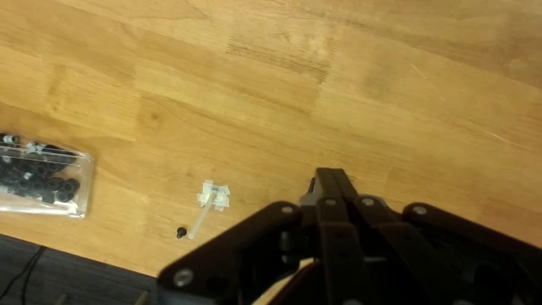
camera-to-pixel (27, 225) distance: 507mm.
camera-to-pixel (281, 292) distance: 84mm.
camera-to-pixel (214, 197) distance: 472mm.
